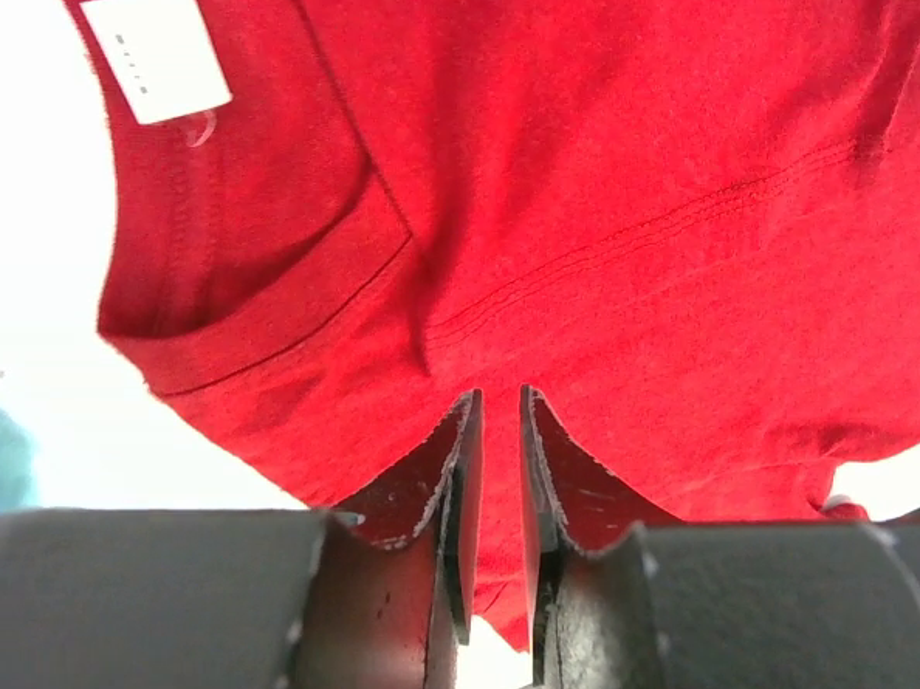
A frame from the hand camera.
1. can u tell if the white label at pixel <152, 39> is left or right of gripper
left
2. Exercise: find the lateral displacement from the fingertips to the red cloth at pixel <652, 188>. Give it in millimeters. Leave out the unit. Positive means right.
51
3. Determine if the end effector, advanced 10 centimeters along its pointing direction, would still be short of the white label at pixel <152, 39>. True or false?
false
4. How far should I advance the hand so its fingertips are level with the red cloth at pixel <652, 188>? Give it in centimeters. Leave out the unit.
8.4
